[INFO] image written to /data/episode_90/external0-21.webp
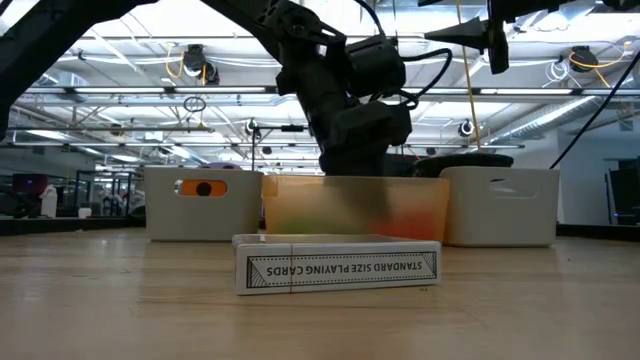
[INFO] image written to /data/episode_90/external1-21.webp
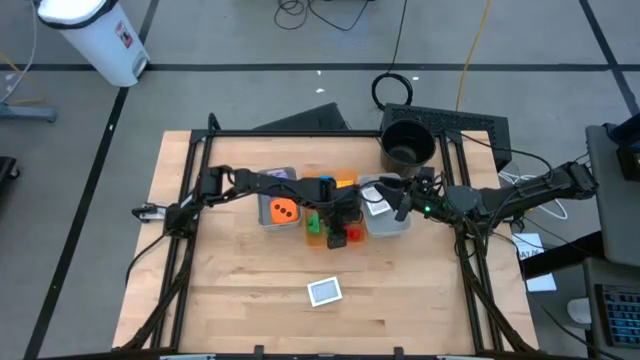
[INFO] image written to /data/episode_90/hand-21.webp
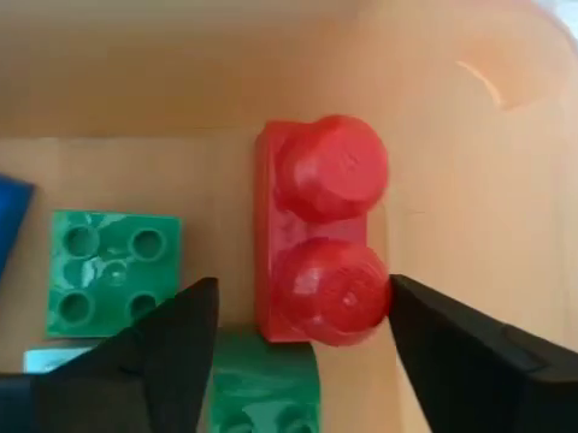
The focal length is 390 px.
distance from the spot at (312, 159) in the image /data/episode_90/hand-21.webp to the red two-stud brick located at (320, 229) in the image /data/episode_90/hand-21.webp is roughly 22 millimetres
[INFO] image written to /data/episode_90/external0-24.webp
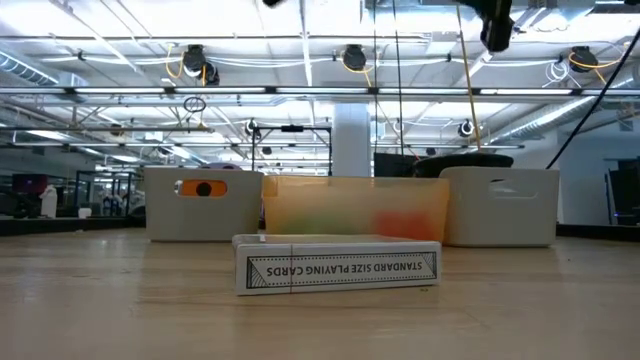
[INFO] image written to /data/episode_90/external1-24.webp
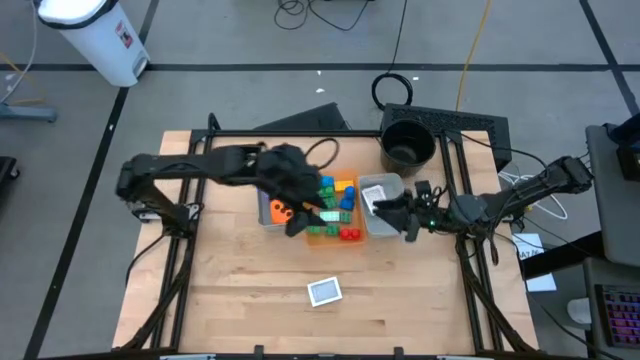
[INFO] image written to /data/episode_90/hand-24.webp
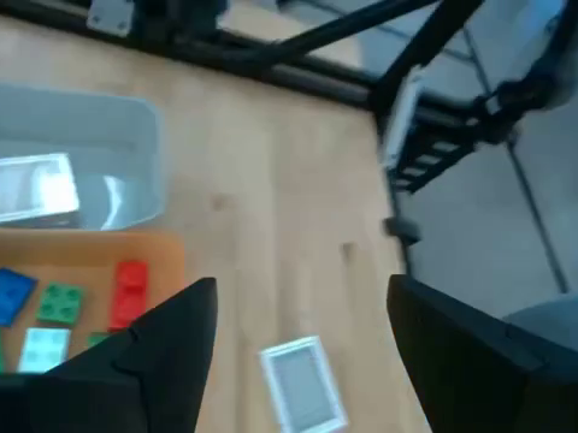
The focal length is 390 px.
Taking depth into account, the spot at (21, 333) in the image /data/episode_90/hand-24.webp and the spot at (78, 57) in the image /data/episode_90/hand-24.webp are 342 millimetres apart.
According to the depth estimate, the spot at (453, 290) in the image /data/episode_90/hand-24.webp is 1722 millimetres from the camera.
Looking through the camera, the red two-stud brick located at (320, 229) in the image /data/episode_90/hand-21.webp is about 103 millimetres away.
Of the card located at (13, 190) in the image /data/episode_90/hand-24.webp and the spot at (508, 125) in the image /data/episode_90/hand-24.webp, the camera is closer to the card located at (13, 190) in the image /data/episode_90/hand-24.webp.
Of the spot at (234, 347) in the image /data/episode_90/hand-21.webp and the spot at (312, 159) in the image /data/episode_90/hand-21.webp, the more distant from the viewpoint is the spot at (234, 347) in the image /data/episode_90/hand-21.webp.
